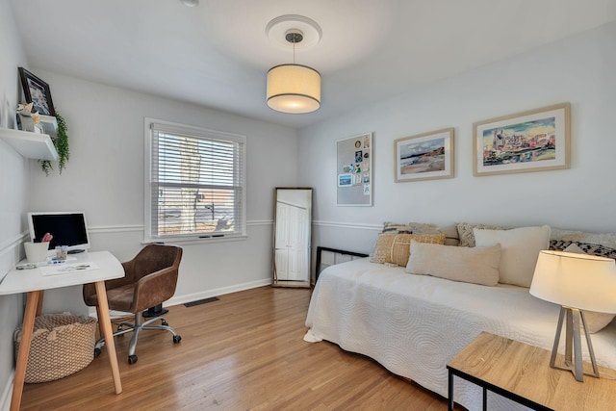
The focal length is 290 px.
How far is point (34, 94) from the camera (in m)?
2.270
